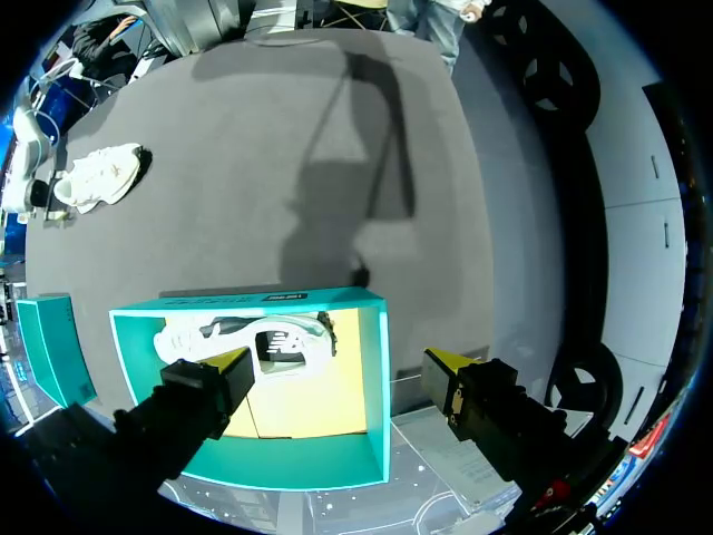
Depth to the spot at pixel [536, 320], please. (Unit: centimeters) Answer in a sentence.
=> Measured from the camera, the spot at pixel [536, 320] is 119.5 centimeters away.
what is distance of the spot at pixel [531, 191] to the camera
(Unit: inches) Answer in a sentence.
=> The spot at pixel [531, 191] lies at roughly 47.8 inches from the camera.
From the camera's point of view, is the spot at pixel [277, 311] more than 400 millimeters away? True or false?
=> false
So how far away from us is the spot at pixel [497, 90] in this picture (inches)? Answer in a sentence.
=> The camera sees the spot at pixel [497, 90] at a depth of 48.2 inches.
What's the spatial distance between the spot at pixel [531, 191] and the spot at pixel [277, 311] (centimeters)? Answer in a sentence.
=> Between the spot at pixel [531, 191] and the spot at pixel [277, 311], the distance is 176.9 centimeters.
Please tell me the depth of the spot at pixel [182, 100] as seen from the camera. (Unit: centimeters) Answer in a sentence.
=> The distance from the camera to the spot at pixel [182, 100] is 31.9 centimeters.
